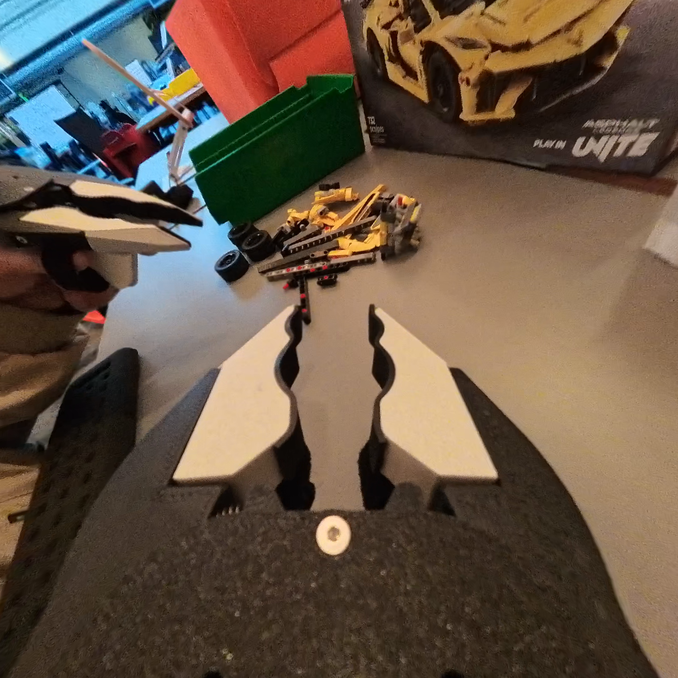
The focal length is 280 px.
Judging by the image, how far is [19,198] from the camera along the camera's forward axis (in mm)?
202

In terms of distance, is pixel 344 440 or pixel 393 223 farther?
pixel 393 223

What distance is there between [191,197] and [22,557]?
29.12 inches

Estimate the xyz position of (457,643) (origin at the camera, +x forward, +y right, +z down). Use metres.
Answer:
(0.039, 0.016, 0.041)

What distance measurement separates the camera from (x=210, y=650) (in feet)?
0.125

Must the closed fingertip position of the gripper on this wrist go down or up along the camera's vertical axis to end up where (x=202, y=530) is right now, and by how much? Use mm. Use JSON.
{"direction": "down", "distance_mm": 49}

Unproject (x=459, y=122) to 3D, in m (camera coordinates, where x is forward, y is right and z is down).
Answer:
(0.339, 0.144, -0.259)

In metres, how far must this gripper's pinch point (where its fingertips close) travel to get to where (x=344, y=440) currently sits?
0.103

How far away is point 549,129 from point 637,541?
0.332 meters

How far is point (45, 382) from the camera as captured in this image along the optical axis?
0.959 ft

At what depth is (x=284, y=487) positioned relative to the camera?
20.0 centimetres

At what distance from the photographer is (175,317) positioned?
1.319 feet

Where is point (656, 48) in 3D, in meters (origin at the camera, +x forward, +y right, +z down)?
(0.195, 0.218, -0.200)

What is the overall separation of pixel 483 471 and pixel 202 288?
1.454 ft

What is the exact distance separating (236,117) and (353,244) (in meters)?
0.686

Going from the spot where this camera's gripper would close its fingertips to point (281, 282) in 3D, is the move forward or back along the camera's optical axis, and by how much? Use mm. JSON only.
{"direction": "forward", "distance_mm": 204}

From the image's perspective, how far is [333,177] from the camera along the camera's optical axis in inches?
19.06

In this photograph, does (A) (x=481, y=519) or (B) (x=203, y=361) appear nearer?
(A) (x=481, y=519)

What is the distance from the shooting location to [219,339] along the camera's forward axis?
0.334 metres

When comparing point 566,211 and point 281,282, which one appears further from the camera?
point 281,282

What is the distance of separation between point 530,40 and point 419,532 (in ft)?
1.245

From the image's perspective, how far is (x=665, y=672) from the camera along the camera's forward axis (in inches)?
4.14

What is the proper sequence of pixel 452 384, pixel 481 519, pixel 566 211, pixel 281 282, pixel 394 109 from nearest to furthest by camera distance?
1. pixel 481 519
2. pixel 452 384
3. pixel 566 211
4. pixel 281 282
5. pixel 394 109

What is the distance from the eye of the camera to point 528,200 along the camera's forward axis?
28.0 centimetres

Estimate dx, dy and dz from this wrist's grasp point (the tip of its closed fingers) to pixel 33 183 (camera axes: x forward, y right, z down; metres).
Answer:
(0.066, -0.234, -0.104)

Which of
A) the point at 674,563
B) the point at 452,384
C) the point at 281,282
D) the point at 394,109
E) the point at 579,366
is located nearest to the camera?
the point at 452,384

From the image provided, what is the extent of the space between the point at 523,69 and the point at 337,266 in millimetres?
244
